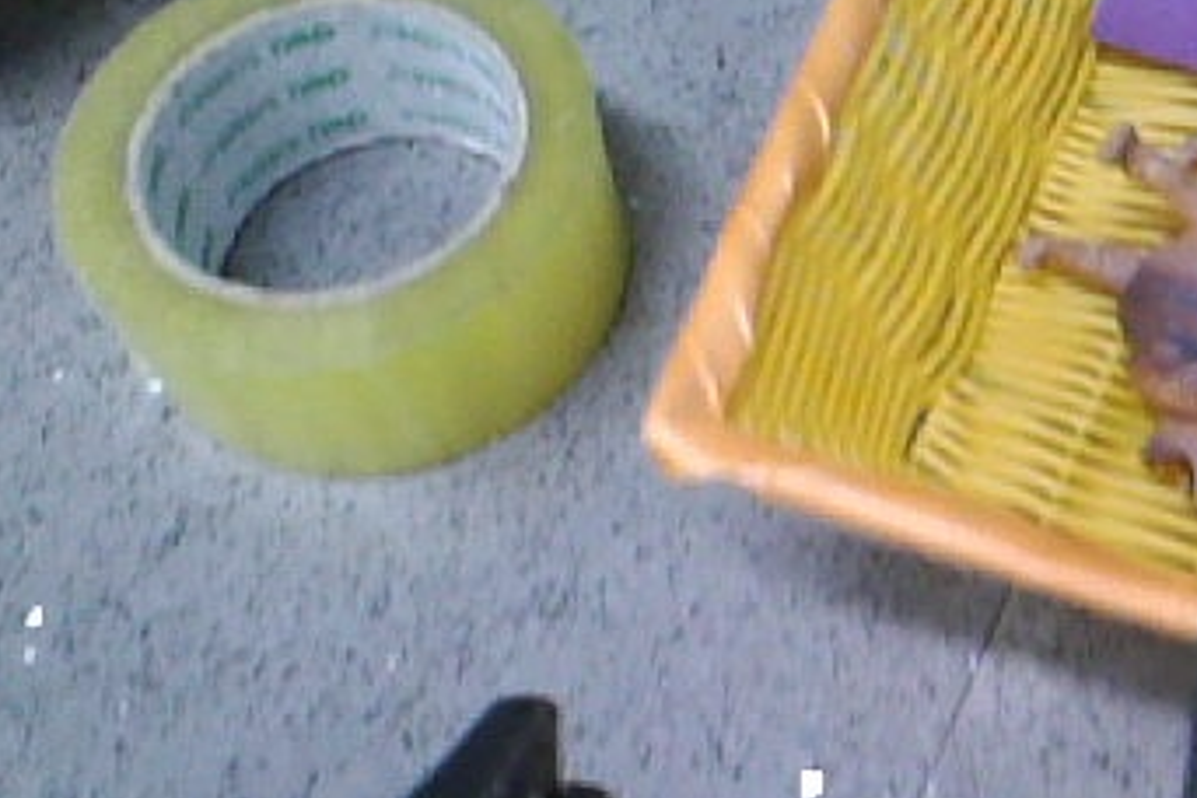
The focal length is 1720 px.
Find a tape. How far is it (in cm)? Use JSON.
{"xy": [306, 61], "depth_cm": 38.9}
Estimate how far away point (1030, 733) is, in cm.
33.7
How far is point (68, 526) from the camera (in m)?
0.365
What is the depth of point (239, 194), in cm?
39.8
